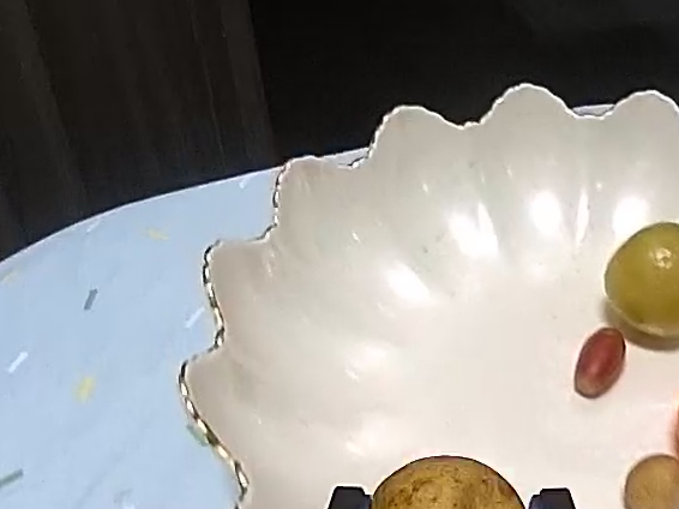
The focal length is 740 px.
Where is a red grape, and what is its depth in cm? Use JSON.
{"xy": [599, 361], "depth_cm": 28.6}
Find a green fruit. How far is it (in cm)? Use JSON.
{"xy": [659, 277], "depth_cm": 28.5}
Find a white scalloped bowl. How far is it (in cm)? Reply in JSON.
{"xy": [434, 275], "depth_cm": 33.6}
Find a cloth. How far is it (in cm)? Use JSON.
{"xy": [26, 467], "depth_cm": 27.7}
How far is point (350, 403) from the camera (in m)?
0.288
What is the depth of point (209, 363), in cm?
23.6
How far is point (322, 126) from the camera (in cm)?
74.0
